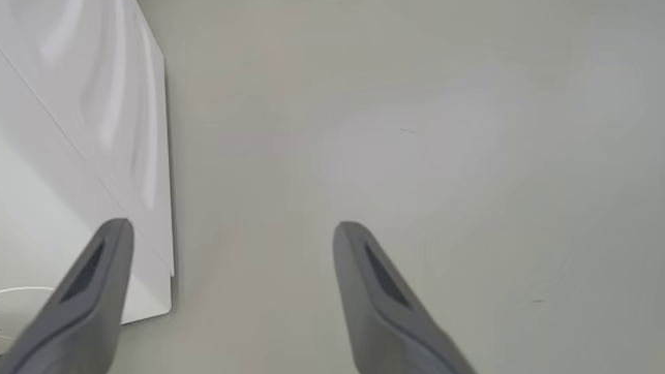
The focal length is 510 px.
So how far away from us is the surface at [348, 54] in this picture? 623 mm from the camera.
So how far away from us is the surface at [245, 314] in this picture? 457 mm from the camera.
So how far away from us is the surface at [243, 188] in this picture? 535 mm from the camera.
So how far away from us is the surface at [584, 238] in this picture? 458 mm from the camera.
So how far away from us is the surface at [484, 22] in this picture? 614 mm from the camera.
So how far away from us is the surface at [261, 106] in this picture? 599 mm from the camera.
